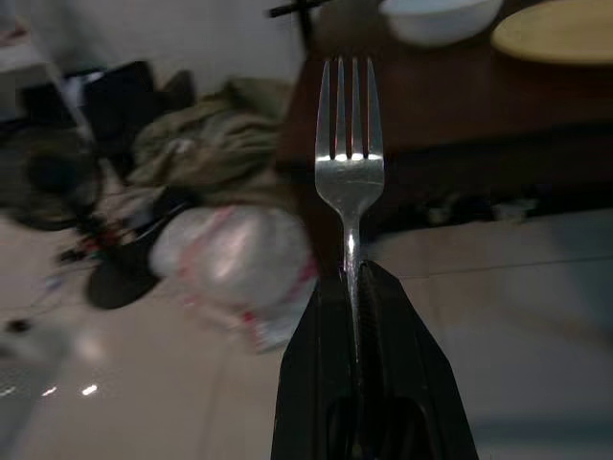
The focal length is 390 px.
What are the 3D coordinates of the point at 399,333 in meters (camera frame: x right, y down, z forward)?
(0.017, 0.021, 0.076)

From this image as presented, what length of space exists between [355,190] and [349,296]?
1.74 inches

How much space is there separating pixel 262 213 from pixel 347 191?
2.874 ft

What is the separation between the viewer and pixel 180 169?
101.9cm

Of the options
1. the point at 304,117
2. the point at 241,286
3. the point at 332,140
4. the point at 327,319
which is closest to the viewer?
the point at 327,319

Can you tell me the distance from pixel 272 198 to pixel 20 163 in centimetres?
68.7

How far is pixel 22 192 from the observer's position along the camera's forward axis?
1.070 metres

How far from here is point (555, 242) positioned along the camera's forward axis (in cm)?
105.0

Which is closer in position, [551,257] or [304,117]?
[304,117]

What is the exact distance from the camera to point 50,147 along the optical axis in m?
1.053

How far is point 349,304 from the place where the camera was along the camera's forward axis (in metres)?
0.084

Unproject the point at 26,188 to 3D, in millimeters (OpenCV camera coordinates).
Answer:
(-783, -102, 1070)

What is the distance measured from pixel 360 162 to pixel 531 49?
363 mm

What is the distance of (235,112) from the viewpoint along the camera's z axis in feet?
3.851

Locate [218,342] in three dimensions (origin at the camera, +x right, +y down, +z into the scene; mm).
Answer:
(-246, 314, 1047)

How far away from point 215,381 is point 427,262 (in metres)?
0.647

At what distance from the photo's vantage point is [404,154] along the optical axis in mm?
315

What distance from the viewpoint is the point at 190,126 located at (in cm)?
116.7

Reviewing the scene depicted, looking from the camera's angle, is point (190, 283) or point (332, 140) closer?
point (332, 140)

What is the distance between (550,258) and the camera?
1.019 metres

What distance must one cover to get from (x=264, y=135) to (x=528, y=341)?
79.2cm

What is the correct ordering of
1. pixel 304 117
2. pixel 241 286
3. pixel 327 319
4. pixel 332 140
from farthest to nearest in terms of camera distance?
pixel 241 286 > pixel 304 117 > pixel 332 140 > pixel 327 319
